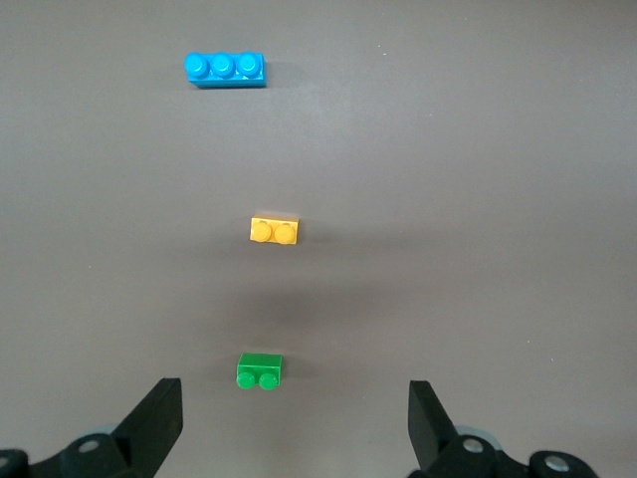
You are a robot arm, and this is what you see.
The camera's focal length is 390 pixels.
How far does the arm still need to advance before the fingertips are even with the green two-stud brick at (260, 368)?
39 centimeters
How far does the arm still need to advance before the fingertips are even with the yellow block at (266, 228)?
36 centimeters
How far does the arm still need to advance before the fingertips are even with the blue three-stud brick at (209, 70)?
33 centimeters
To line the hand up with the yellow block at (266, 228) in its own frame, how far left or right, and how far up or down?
left: 6 centimeters / up: 5 centimeters
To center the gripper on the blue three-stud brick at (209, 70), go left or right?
left
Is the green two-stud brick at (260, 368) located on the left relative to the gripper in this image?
yes
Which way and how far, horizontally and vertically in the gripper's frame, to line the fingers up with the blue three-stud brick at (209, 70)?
left: 13 centimeters / up: 25 centimeters
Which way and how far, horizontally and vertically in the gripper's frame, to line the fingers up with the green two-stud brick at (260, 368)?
left: 8 centimeters / down: 16 centimeters
